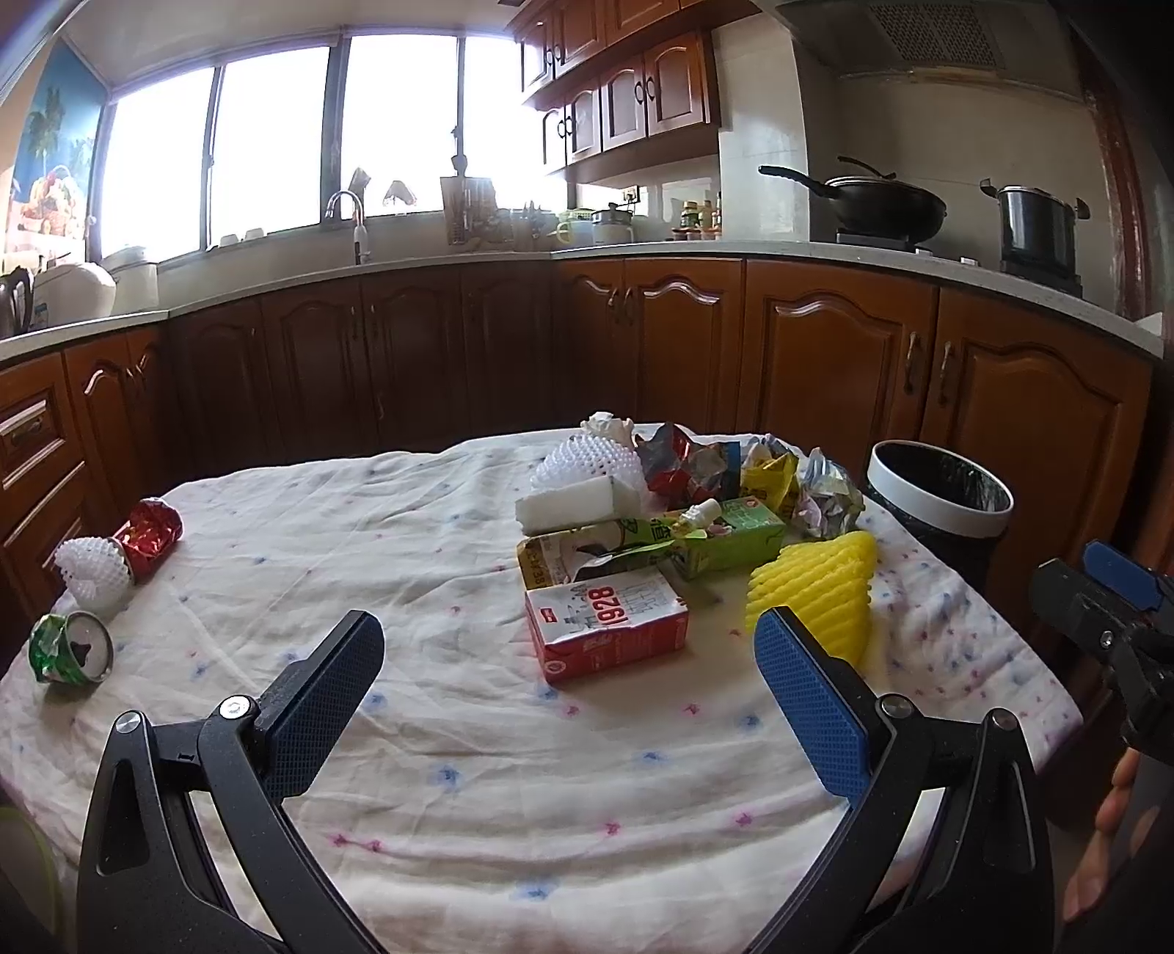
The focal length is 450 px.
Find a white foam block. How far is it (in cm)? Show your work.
Location: (596, 498)
Edges: (515, 515), (636, 492)
Span in pixels = √((636 - 515)² + (515 - 492)²) = 123 px
Physical span ≈ 8.7 cm
Depth = focal length · physical span / span in pixels = 450 · 8.7 / 123 = 31.8 cm
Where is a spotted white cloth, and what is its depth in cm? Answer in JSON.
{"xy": [646, 806], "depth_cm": 15.7}
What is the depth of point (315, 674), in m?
0.08
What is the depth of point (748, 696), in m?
0.21
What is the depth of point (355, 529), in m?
0.37
